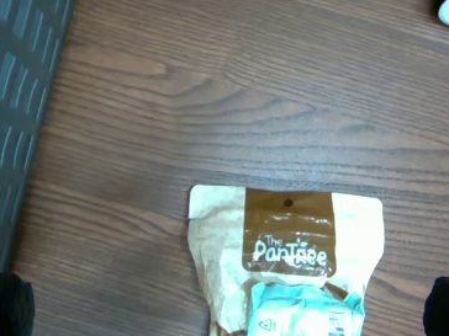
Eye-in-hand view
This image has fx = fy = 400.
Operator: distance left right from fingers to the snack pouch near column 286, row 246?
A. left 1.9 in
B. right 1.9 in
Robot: B.
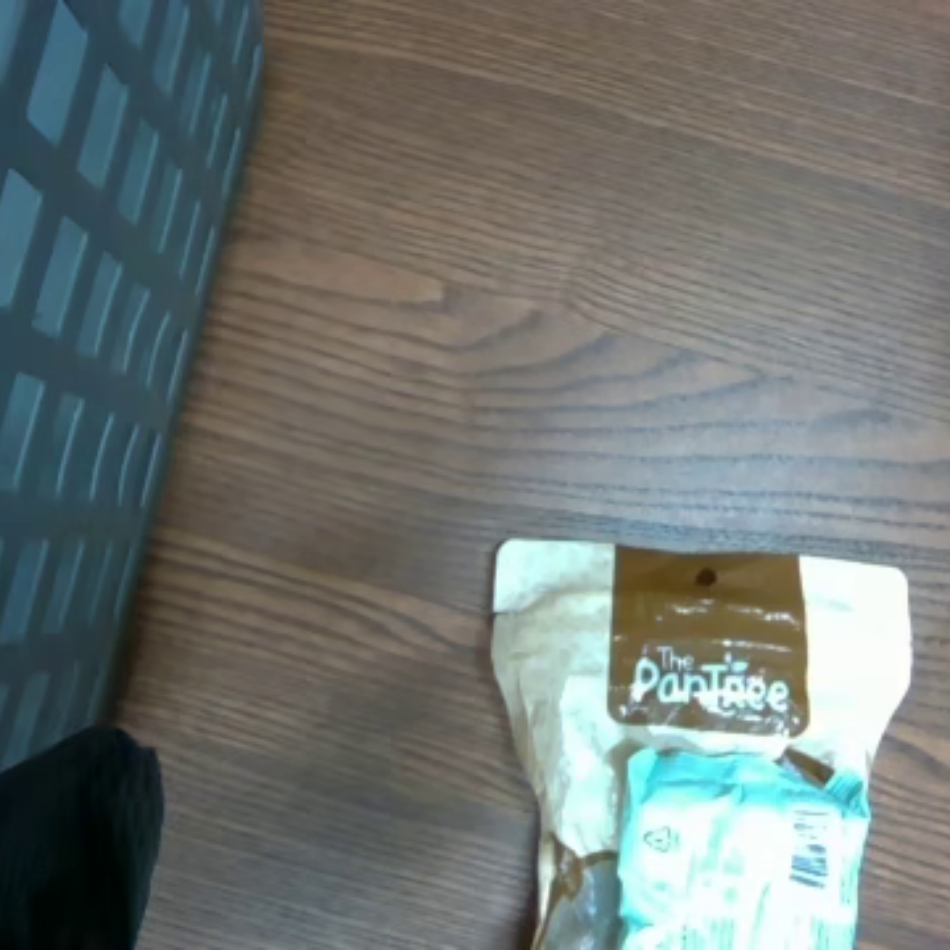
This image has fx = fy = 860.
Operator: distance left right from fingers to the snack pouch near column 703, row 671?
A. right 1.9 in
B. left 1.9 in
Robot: A.
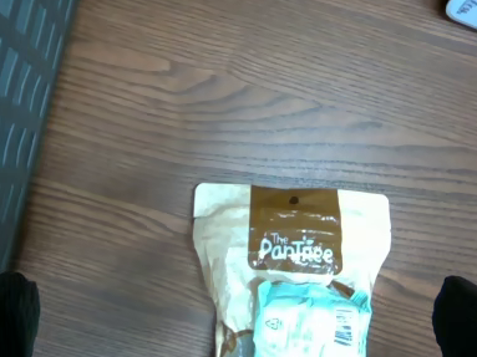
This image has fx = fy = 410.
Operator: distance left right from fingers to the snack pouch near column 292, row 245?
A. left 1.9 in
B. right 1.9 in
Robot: B.
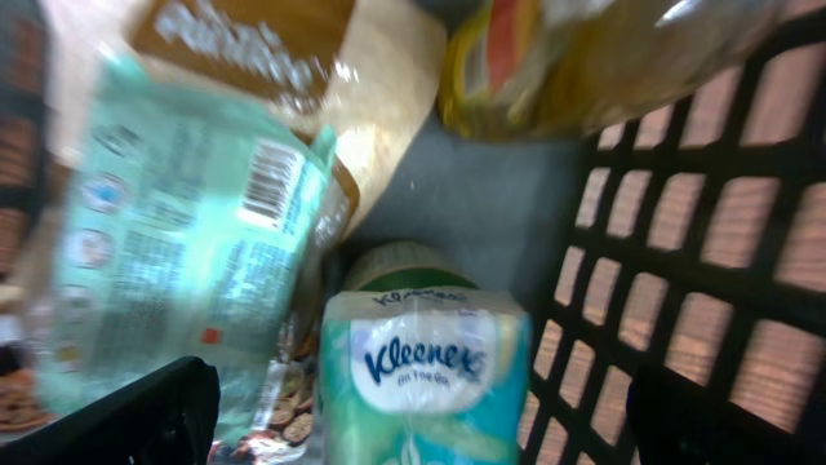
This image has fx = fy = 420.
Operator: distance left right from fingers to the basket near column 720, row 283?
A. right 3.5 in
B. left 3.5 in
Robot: A.
